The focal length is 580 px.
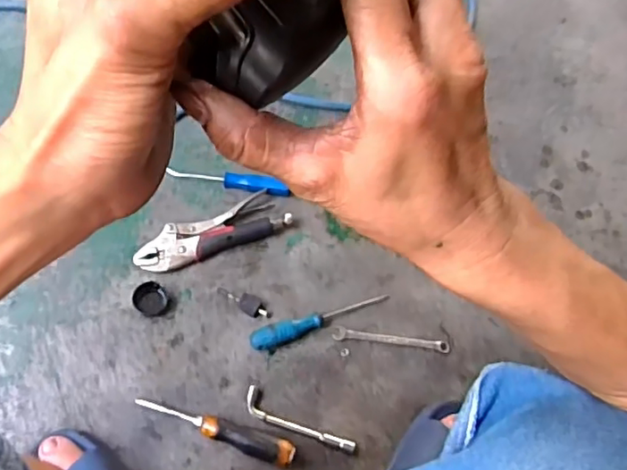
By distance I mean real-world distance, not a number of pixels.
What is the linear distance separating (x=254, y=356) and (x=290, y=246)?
0.165 metres

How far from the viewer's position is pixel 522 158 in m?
0.947

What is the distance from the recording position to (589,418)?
26.9 cm

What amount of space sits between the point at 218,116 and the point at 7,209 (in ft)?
0.259

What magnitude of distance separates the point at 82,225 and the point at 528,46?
0.986 metres

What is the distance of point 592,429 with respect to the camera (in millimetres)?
262

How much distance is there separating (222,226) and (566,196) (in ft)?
1.774

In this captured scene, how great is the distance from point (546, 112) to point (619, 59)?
0.645 feet

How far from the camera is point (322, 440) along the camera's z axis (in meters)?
0.700

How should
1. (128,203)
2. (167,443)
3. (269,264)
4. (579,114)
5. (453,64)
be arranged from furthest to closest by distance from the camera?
(579,114) > (269,264) > (167,443) > (128,203) > (453,64)

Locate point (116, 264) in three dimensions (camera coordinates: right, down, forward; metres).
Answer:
(-0.263, 0.039, 0.779)

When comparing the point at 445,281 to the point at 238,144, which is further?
the point at 445,281

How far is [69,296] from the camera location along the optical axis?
29.74 inches

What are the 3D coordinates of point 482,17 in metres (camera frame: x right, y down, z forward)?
(0.318, -0.409, 1.093)

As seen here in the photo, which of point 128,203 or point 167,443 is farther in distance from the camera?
point 167,443

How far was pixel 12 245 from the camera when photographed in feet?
0.666

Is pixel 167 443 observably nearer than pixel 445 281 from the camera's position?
No

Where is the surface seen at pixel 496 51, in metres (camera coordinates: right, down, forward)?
(0.319, -0.321, 1.017)

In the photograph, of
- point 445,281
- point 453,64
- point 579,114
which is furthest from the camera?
point 579,114

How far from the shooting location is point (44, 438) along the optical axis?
645 millimetres

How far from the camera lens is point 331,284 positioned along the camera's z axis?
2.628 ft

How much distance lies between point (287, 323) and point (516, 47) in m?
0.646

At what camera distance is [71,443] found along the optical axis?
2.118ft
